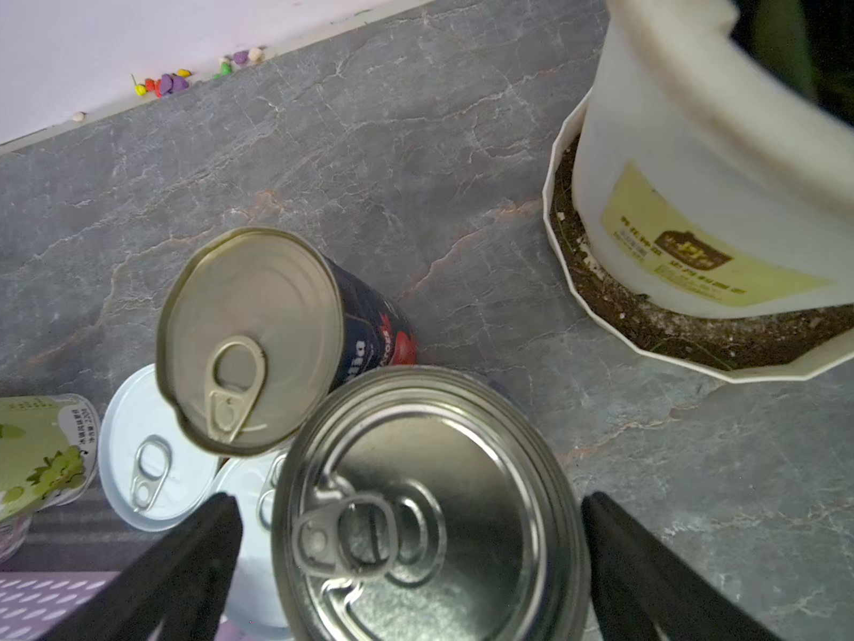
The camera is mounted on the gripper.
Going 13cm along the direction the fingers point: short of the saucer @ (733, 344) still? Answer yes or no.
no

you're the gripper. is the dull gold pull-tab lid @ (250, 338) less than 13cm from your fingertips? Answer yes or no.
yes

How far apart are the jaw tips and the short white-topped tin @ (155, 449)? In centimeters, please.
approx. 15.1cm

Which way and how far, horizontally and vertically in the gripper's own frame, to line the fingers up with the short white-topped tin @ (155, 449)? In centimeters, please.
left 12.5cm, then down 4.9cm

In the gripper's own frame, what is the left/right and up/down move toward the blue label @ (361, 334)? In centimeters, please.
left 1.6cm, then up 2.4cm

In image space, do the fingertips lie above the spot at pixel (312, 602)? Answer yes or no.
yes

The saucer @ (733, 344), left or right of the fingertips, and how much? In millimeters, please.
right 155mm

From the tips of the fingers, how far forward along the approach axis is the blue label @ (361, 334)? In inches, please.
approx. 1.9in

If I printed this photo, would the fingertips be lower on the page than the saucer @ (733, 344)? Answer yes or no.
yes

